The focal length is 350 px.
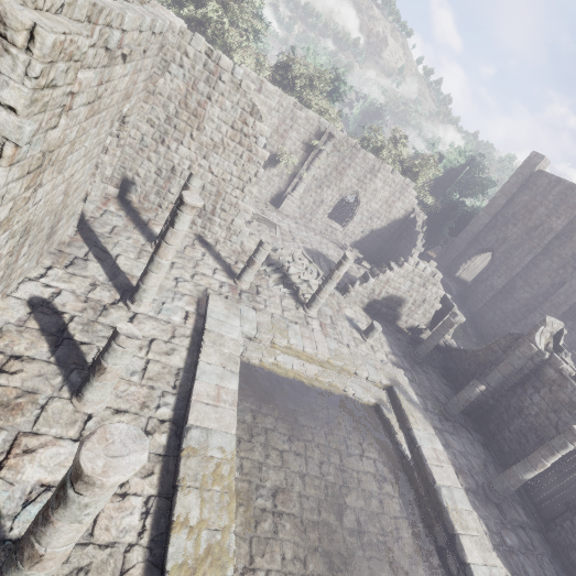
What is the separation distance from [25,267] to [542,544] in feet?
61.7

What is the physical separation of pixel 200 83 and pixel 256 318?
9.12 metres

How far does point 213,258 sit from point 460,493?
1255 cm

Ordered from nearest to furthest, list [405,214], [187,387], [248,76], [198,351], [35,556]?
1. [35,556]
2. [187,387]
3. [198,351]
4. [248,76]
5. [405,214]

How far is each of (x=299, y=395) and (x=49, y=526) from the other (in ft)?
29.1

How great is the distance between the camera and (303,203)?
2629 cm

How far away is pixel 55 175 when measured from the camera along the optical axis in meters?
7.95

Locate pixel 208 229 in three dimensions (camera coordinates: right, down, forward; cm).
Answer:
(-365, -275, 1643)

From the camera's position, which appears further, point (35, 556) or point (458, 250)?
point (458, 250)

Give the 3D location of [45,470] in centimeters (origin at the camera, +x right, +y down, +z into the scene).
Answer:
(-425, 319, 664)

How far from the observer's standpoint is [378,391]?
49.0 ft

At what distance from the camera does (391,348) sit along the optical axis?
18.3 meters

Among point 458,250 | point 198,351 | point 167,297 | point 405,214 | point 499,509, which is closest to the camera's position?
point 198,351

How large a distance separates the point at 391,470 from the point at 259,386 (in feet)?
16.9

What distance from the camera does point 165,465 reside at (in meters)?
7.79

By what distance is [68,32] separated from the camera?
4341 millimetres

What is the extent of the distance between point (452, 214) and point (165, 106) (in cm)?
2897

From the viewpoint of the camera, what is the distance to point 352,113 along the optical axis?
7066 centimetres

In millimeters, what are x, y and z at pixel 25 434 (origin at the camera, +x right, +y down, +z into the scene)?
(-4796, 2664, 6904)

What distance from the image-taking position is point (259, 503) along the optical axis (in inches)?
337

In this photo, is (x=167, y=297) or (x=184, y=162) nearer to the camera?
(x=167, y=297)

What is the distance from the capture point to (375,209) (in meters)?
27.1
